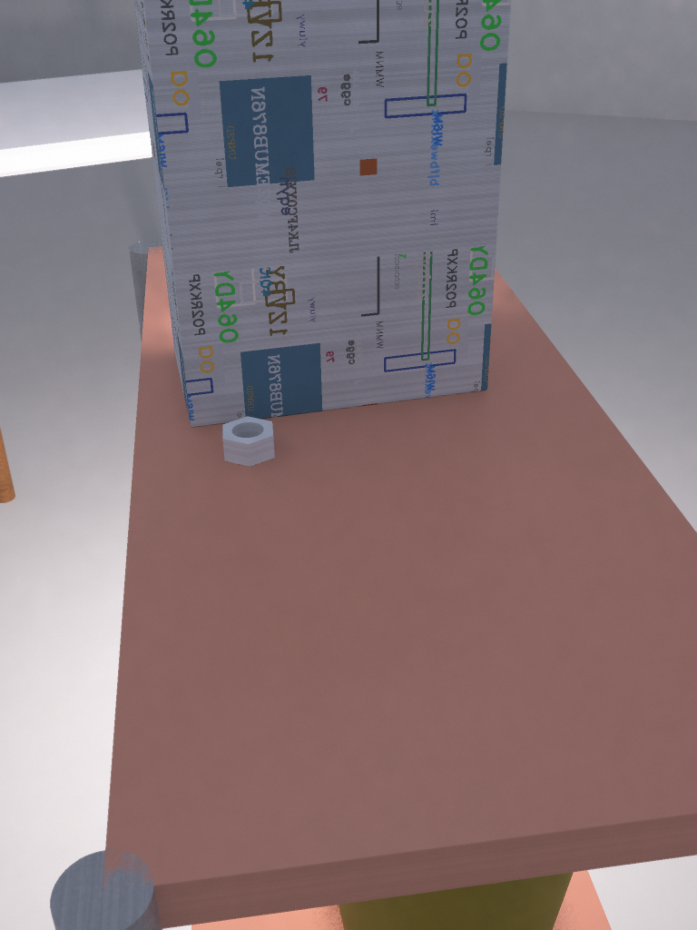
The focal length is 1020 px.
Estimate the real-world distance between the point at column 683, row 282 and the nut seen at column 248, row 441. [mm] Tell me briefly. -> 1872 millimeters or so.
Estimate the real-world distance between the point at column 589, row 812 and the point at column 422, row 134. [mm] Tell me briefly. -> They're about 204 millimeters apart.
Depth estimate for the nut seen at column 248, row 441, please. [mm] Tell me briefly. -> Its depth is about 320 millimeters.
